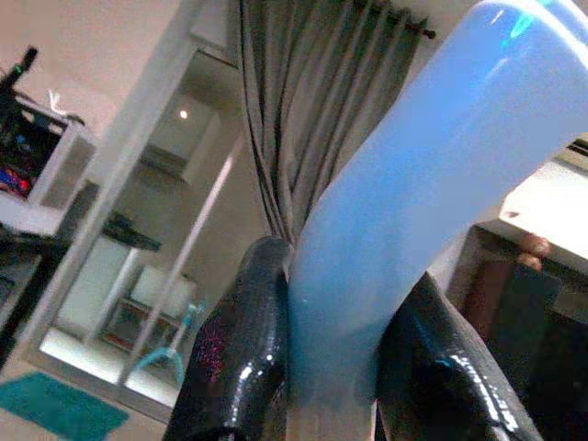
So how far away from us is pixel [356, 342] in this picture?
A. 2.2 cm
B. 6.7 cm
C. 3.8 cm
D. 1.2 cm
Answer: B
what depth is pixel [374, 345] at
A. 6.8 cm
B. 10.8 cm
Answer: A
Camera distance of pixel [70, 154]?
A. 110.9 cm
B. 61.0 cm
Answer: A
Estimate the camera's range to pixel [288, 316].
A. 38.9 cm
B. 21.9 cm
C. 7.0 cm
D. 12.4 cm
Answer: C
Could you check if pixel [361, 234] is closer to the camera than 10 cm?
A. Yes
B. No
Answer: A
